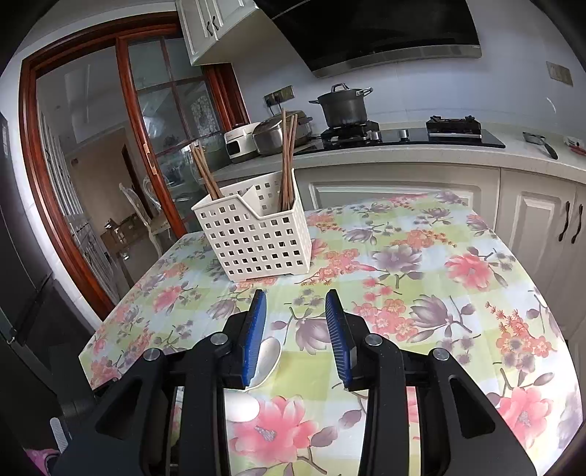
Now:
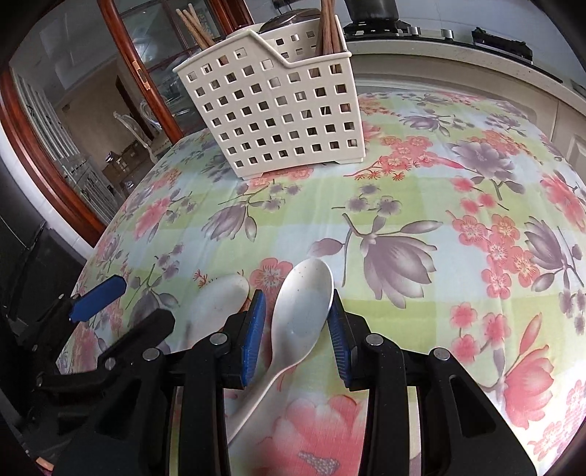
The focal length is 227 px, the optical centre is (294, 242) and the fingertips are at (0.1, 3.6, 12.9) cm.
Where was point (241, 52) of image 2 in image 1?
[232, 207]
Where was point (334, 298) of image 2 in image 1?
[279, 351]
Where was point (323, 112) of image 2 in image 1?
[280, 245]
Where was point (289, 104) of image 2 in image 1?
[260, 240]
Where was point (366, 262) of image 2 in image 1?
[297, 333]
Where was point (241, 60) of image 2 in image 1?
[232, 211]
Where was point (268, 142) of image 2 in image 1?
[249, 261]
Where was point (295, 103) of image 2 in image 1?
[264, 240]
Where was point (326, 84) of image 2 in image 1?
[281, 229]
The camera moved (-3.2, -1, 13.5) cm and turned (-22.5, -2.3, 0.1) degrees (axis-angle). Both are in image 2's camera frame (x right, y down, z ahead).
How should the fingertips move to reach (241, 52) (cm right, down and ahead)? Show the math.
Same point in image 1: (232, 207)
Lens distortion: too large to triangulate
Estimated depth ≈ 12.9 cm
Right of the camera ≈ -4.2 cm
Down from the camera ≈ -15.0 cm
Offset = (right, down, depth) - fingertips = (-4.2, -15.0, 12.9) - (0.1, 3.6, 12.9) = (-4.3, -18.6, 0.0) cm
Between the fingers? no
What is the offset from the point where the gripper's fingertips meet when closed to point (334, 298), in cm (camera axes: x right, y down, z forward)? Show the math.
Same point in image 1: (279, 351)
Lens distortion: too large to triangulate
Estimated depth ≈ 11.5 cm
Right of the camera = (x - centre x) · depth / focal length = (334 - 294) · 11.5 / 227 = 2.0 cm
Down from the camera = (y - centre y) · depth / focal length = (298 - 242) · 11.5 / 227 = 2.8 cm
Offset = (right, down, depth) - fingertips = (2.0, 2.8, 11.5) - (0.1, 3.6, 12.9) = (1.9, -0.8, -1.4) cm
Between the fingers? maybe
